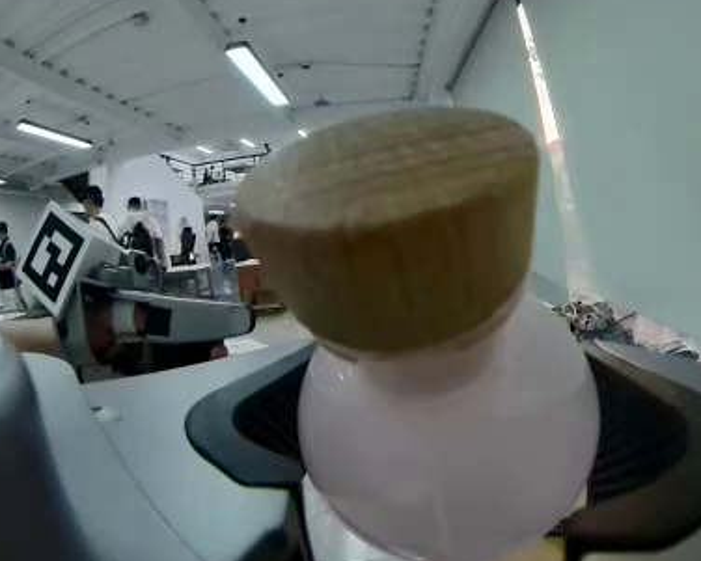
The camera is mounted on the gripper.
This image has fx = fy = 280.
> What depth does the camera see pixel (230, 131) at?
Depth: 409.0 centimetres.
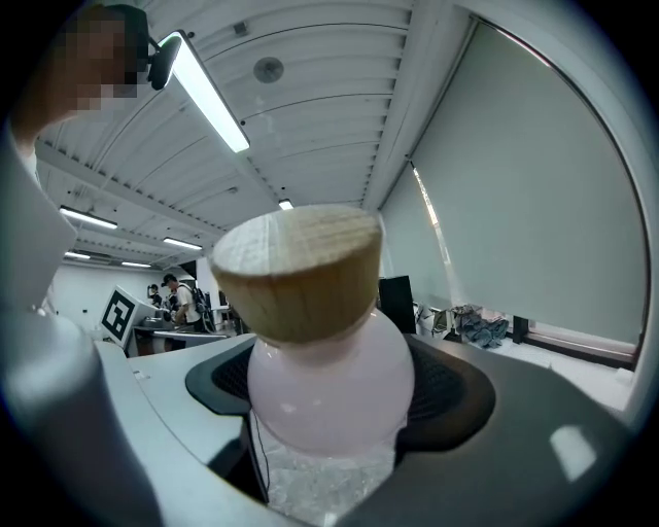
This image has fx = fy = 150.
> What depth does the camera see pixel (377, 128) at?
Depth: 159.0 centimetres.
